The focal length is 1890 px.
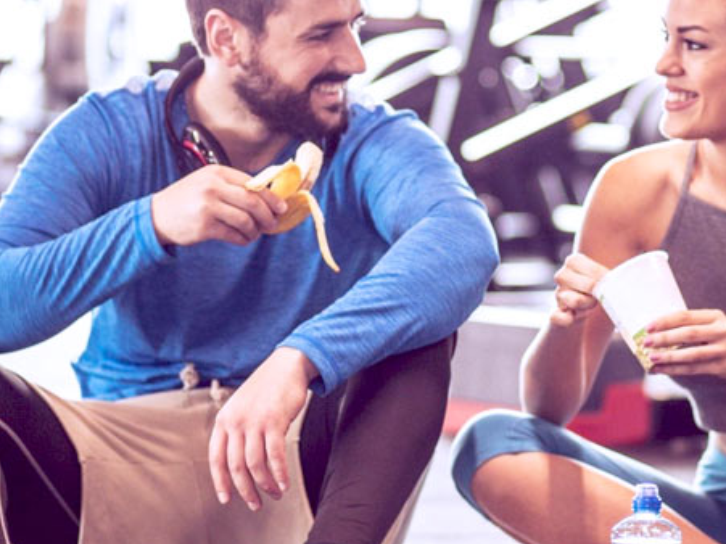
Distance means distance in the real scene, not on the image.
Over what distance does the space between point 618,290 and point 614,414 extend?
2103 millimetres

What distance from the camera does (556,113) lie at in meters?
6.24

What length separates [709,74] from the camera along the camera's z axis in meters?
2.19

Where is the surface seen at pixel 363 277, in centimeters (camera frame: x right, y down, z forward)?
(0, 1, 220)

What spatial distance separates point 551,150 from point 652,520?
465cm

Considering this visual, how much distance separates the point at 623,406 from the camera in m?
4.04

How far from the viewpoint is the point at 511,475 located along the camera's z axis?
2243mm

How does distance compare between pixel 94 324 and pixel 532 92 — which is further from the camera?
pixel 532 92

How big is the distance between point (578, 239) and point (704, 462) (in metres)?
0.36

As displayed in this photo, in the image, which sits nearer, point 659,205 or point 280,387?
point 280,387

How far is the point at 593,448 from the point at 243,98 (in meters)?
0.61

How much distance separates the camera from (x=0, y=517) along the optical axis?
196cm

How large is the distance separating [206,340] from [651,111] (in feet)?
16.7

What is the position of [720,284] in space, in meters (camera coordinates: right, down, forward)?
(0.43, 0.01, 2.26)

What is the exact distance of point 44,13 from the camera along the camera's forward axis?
8.54 m

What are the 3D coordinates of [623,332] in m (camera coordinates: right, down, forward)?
(0.28, 0.06, 1.98)

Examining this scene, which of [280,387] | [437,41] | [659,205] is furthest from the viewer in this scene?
[437,41]

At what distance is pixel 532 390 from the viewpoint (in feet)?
7.61

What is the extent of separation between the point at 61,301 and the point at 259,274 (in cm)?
29

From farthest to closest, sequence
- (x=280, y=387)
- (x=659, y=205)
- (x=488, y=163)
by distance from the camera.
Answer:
(x=488, y=163) > (x=659, y=205) > (x=280, y=387)

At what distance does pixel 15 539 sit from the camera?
7.08 ft

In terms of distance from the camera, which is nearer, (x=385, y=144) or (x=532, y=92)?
(x=385, y=144)

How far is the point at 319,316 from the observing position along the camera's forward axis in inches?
80.1
